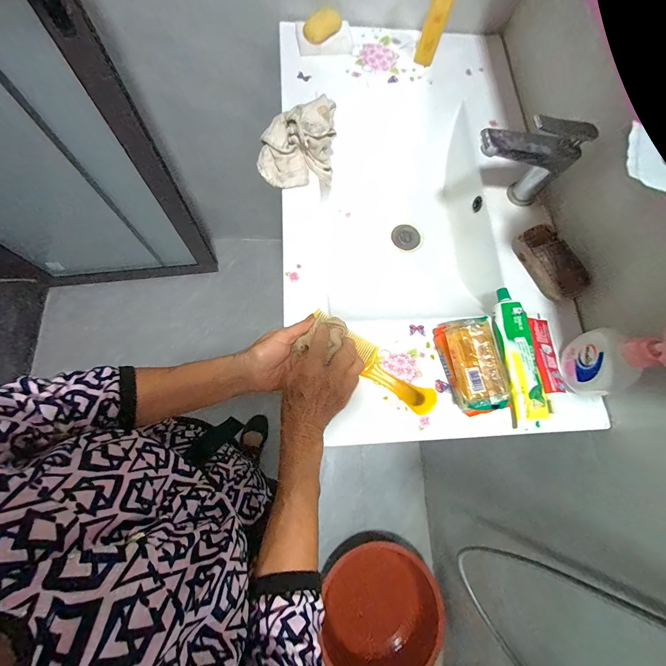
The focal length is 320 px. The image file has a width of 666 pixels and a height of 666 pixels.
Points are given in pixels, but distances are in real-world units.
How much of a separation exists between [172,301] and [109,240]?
300 millimetres

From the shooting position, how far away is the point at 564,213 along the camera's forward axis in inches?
20.53

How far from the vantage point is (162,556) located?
20.9 cm

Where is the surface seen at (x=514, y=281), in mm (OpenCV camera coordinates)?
(297, -84, 523)

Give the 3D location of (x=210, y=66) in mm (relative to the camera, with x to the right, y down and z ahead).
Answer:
(-289, -630, 756)

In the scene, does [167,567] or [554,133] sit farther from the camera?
[554,133]

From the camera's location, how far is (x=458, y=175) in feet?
2.192

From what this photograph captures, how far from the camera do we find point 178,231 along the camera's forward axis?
1.191 meters

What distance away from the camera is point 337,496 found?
1116mm

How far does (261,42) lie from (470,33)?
17.94 inches

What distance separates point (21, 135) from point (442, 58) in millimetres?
1004

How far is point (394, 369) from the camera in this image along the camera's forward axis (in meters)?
0.460

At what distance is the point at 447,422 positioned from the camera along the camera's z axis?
44.3 cm

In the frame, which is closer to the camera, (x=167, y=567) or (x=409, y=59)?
(x=167, y=567)

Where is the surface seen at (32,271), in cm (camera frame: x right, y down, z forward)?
(-108.8, -22.5, 115.7)

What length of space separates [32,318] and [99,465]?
145.0 centimetres

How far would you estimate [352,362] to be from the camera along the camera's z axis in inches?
15.06

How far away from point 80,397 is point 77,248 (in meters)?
1.129

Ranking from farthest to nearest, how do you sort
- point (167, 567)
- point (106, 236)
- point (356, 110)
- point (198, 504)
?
1. point (106, 236)
2. point (356, 110)
3. point (198, 504)
4. point (167, 567)

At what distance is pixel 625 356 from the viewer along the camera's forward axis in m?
0.388

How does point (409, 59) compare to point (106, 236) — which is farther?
point (106, 236)

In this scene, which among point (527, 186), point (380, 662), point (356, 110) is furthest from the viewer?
point (380, 662)

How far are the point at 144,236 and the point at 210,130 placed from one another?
1.555 ft
